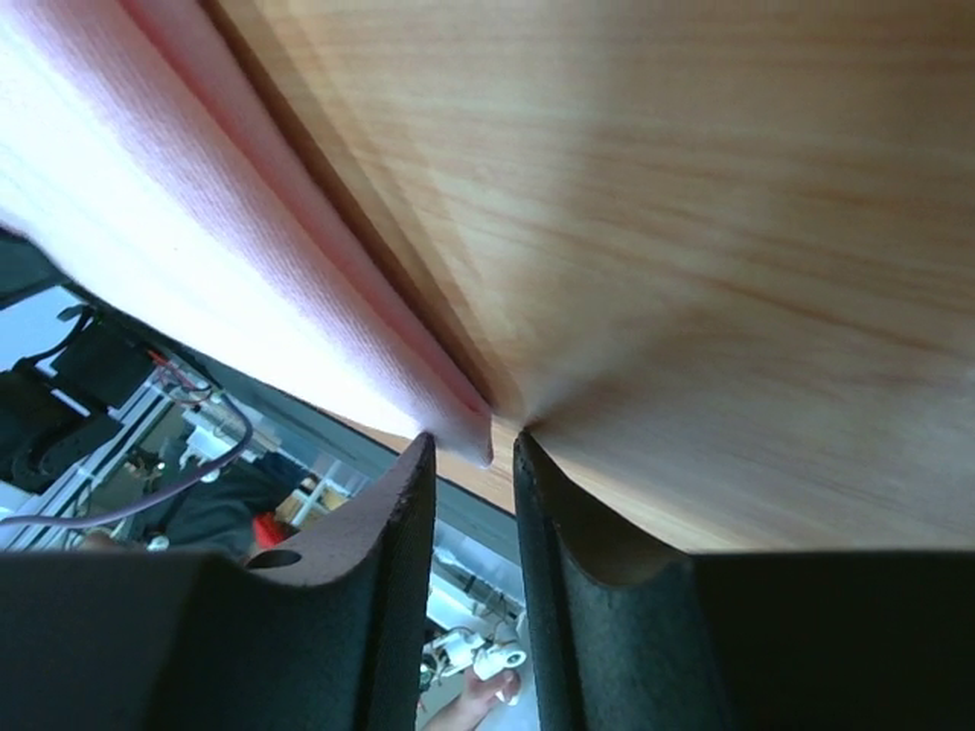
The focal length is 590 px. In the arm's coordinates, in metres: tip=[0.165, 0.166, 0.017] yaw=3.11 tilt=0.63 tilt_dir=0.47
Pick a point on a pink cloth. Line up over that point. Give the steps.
Pink cloth: at (154, 178)
Spot straight below the gripper: (476, 443)
Offset right in the picture ≈ -0.046 m
Offset up in the picture ≈ 0.080 m
Picture right, in the arm's axes = (cos(yaw), sin(yaw)) = (cos(3.11), sin(3.11)) = (-1.000, 0.032)
Picture up, in the arm's axes = (-sin(yaw), cos(yaw)) = (-0.032, -1.000)
Move = offset right · picture right + offset up · picture up = -0.046 · (-1.000, 0.032) + 0.080 · (-0.032, -1.000) = (0.043, -0.081) m
Target = tip + move = (0.165, 0.166) + (0.043, -0.081) = (0.208, 0.085) m
Length of the move = √(0.043² + (-0.081)²) = 0.092 m
Already lined up (within 0.02 m)? 0.092 ≥ 0.02, so no
